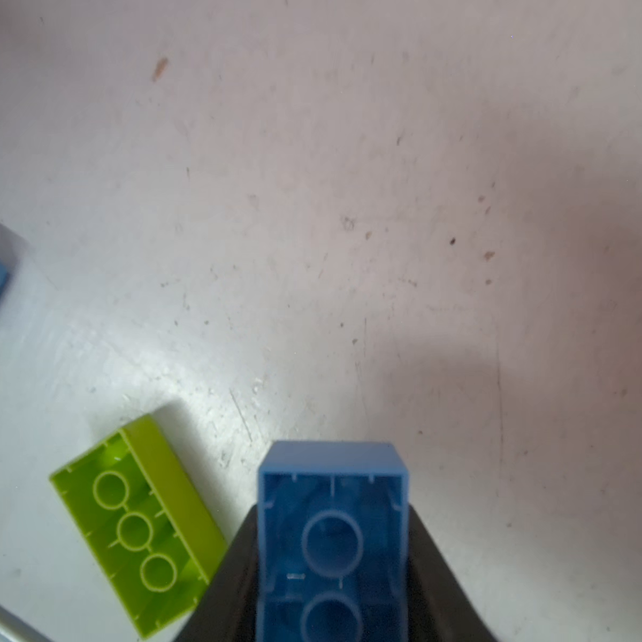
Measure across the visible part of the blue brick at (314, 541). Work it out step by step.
True size ≈ 3.0 cm
Opposite edges: (258, 541), (407, 542)
Size in pixels = √((407 - 258)² + (542 - 541)²) = 149 px
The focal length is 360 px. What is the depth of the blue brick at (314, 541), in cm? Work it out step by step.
Distance from the camera = focal length × true size / size in pixels = 360 × 3.0 / 149 = 7.2 cm
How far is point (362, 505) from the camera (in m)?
0.077
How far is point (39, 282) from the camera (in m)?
0.148
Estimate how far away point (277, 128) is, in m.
0.142
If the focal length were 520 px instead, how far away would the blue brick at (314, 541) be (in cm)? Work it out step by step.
Distance from the camera = focal length × true size / size in pixels = 520 × 3.0 / 149 = 10.5 cm
